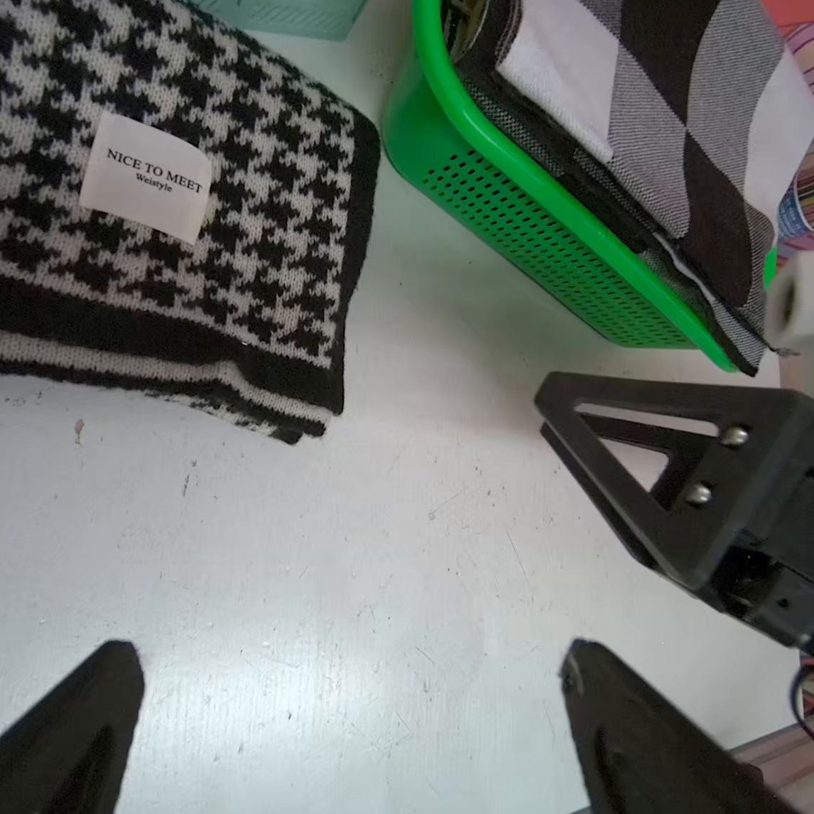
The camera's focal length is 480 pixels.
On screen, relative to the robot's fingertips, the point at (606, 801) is lower.
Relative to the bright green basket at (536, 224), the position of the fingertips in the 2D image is lower.
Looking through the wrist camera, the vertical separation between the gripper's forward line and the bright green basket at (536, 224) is 42 millimetres up.
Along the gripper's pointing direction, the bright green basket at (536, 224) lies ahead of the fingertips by 272 millimetres.
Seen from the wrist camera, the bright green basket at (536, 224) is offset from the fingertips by 126 millimetres right.
